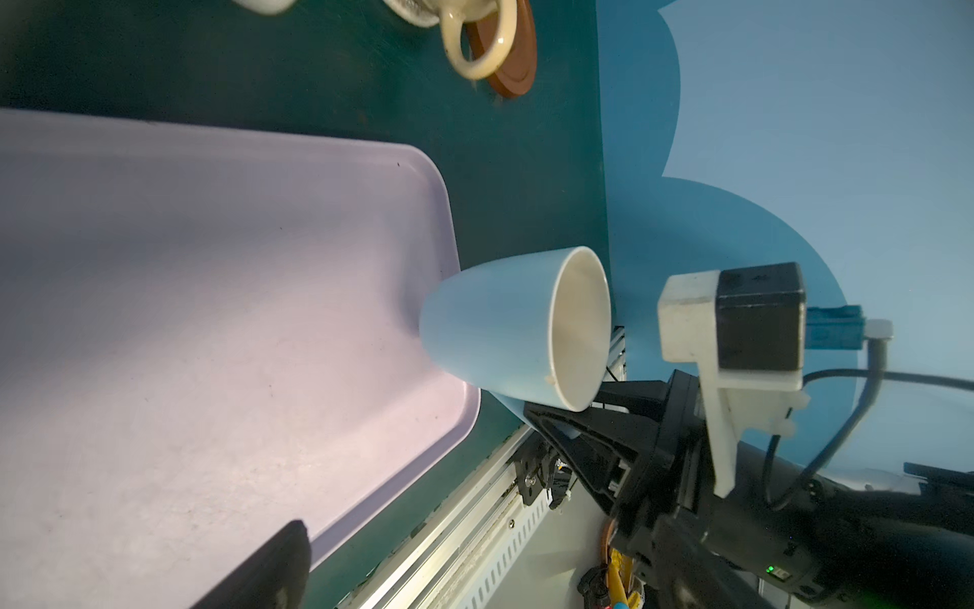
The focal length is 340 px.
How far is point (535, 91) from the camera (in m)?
0.380
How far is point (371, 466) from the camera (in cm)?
23.9
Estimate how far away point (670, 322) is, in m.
0.141
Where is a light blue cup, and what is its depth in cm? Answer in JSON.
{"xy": [515, 322], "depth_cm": 16.7}
